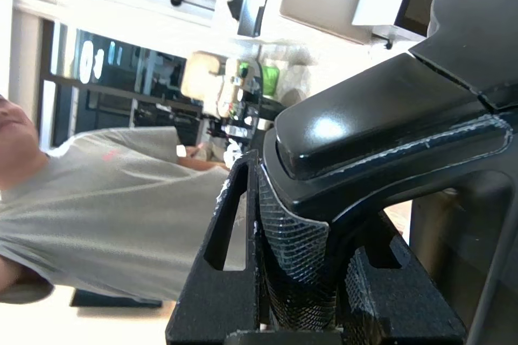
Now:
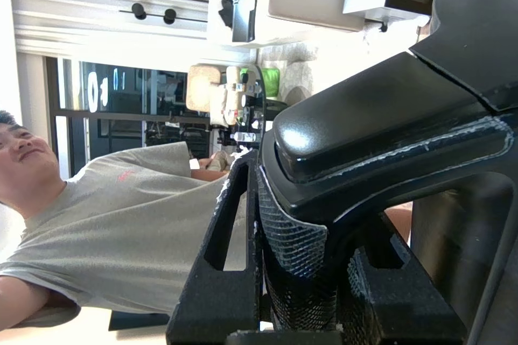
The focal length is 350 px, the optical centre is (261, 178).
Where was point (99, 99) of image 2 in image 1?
[92, 71]
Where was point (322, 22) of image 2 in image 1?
[330, 29]
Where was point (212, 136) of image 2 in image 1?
[202, 125]
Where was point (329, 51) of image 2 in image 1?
[332, 59]
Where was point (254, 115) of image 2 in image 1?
[248, 111]
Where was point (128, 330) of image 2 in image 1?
[92, 308]
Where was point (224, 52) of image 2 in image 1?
[226, 43]
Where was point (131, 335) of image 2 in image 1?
[94, 313]
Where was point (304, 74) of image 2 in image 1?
[303, 77]
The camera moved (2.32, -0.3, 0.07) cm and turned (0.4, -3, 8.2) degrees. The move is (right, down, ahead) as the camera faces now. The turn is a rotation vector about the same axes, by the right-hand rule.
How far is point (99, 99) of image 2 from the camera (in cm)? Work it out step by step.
In image 1: (92, 71)
Lens distortion: small
Corrected for the turn = (92, 71) rotated by (-0.4, 3, -8.2) degrees = (101, 99)
Disparity in x = 101 - 99 = 2 px, too small to triangulate
Depth by eye: about 429.5 cm
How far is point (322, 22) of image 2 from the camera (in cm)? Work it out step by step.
In image 1: (330, 29)
Lens distortion: small
Corrected for the turn = (330, 29) rotated by (-0.4, 3, -8.2) degrees = (327, 21)
Disparity in x = 327 - 322 = 5 px, too small to triangulate
Depth by eye: about 166.5 cm
